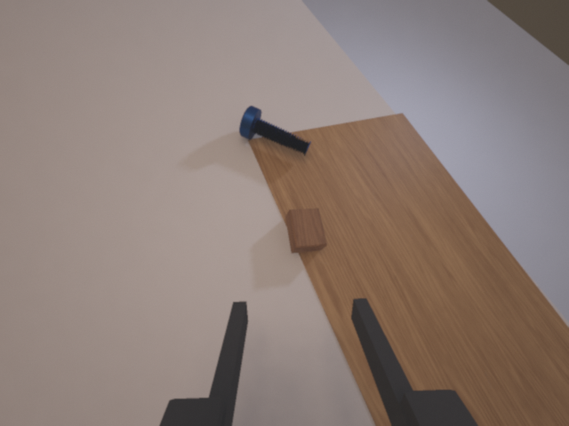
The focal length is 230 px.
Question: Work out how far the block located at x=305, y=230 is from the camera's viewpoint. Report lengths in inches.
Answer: 9.1 inches.

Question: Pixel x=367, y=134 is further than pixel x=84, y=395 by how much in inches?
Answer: 7.2 inches.

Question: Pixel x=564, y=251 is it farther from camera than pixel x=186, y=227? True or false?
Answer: True.

